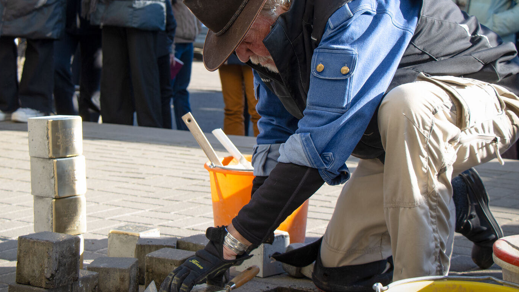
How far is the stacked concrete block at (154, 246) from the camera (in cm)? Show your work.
Opposite edges: (142, 237), (142, 284)
Real span ≈ 17.7 cm
Apparent span = 284 − 237 = 47 px
Focal length ≈ 730 px
Distance from the camera = focal length × real span ÷ apparent span = 730 × 17.7 ÷ 47 = 274.9 cm
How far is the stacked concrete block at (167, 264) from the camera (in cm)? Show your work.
Opposite edges: (145, 284), (182, 249)
Real span ≈ 17.5 cm
Apparent span = √((182 − 145)² + (284 − 249)²) = 51 px
Distance from the camera = focal length × real span ÷ apparent span = 730 × 17.5 ÷ 51 = 250.5 cm
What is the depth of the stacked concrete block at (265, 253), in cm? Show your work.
Opposite edges: (238, 272), (285, 231)
Real span ≈ 24.6 cm
Apparent span = √((285 − 238)² + (272 − 231)²) = 62 px
Distance from the camera = focal length × real span ÷ apparent span = 730 × 24.6 ÷ 62 = 289.6 cm
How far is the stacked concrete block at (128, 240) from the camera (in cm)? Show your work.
Opposite edges: (108, 234), (160, 235)
Real span ≈ 20.1 cm
Apparent span = √((160 − 108)² + (235 − 234)²) = 52 px
Distance from the camera = focal length × real span ÷ apparent span = 730 × 20.1 ÷ 52 = 282.2 cm
